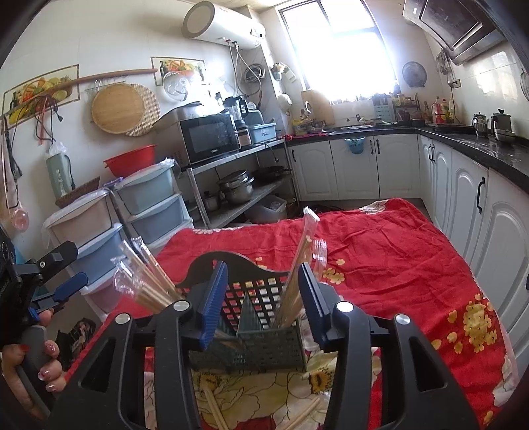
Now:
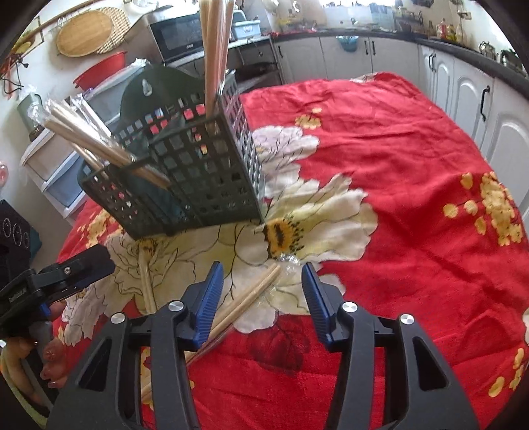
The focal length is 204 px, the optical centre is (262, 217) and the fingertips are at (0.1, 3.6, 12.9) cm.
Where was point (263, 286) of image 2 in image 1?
[309, 410]
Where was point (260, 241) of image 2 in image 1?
[306, 384]
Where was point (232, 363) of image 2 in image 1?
out of view
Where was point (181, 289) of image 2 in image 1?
[248, 413]
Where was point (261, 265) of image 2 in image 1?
[306, 398]
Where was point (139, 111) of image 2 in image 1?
[202, 275]
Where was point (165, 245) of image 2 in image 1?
[231, 383]
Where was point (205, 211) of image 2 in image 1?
[265, 363]
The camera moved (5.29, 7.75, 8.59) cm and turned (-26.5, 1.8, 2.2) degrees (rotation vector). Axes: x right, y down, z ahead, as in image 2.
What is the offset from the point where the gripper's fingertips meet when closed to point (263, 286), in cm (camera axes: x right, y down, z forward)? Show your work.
In image 1: (309, 410)
Lens distortion: too large to triangulate
Depth ≈ 14.1 cm
Right of the camera = (x − centre x) × depth ÷ focal length = (263 − 262) × 14.1 ÷ 204 = 0.1 cm
Down from the camera = (y − centre y) × depth ÷ focal length = (286 − 217) × 14.1 ÷ 204 = 4.8 cm
From the fingertips = (right, down, depth) − fingertips = (0.1, 4.8, 14.1) − (0.1, 3.6, 12.9) = (0.0, 1.2, 1.2) cm
Would the fingertips close on that exact spot? maybe
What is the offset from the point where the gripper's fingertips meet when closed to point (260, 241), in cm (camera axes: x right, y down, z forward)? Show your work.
In image 1: (306, 384)
Lens distortion: too large to triangulate
Depth ≈ 16.4 cm
Right of the camera = (x − centre x) × depth ÷ focal length = (260 − 262) × 16.4 ÷ 204 = -0.2 cm
Down from the camera = (y − centre y) × depth ÷ focal length = (241 − 217) × 16.4 ÷ 204 = 1.9 cm
From the fingertips = (right, down, depth) − fingertips = (-0.2, 1.9, 16.4) − (0.1, 3.6, 12.9) = (-0.3, -1.7, 3.5) cm
Would the fingertips close on that exact spot? no
